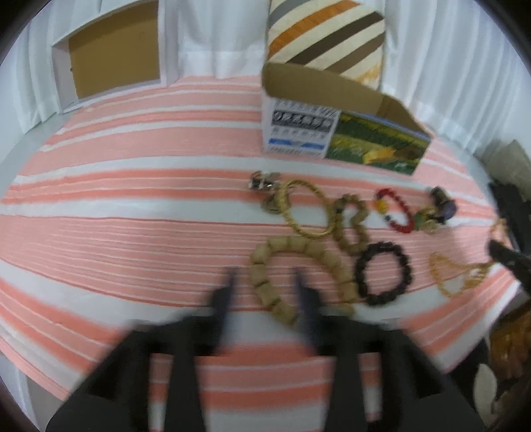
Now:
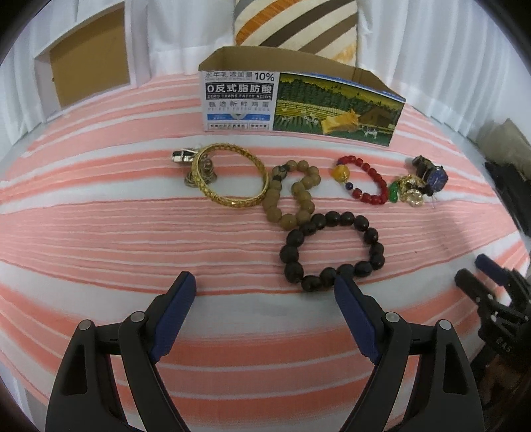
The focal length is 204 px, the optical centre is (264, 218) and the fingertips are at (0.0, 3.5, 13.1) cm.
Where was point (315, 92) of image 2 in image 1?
[364, 130]
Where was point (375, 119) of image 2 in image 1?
[406, 154]
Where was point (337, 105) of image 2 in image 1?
[379, 141]
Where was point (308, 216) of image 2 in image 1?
[365, 245]
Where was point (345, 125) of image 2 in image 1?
[382, 158]
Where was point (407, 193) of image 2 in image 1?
[426, 222]
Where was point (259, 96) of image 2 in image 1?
[319, 128]
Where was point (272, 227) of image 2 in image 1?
[341, 253]
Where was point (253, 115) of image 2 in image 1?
[310, 144]
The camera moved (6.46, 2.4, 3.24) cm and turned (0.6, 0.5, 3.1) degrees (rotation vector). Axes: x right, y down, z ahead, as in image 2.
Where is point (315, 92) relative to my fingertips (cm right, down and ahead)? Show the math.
Match in image 1: (364, 130)
Lens distortion: too large to triangulate
Estimated depth ~ 19.5 cm
Right of the camera ~ 5.8 cm
Down from the camera ~ -14.4 cm
From the fingertips = (right, down, depth) - fingertips = (5.8, -14.4, 19.5) - (0.0, 3.5, 13.1) = (5.8, -17.9, 6.4) cm
Is that point where the fingertips would close? no
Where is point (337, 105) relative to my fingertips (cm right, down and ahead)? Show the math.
Match in image 1: (379, 141)
Lens distortion: too large to triangulate
Estimated depth ~ 20.8 cm
Right of the camera ~ 8.8 cm
Down from the camera ~ -13.7 cm
From the fingertips = (right, down, depth) - fingertips = (8.8, -13.7, 20.8) - (0.0, 3.5, 13.1) = (8.8, -17.2, 7.7) cm
Is that point where the fingertips would close? no
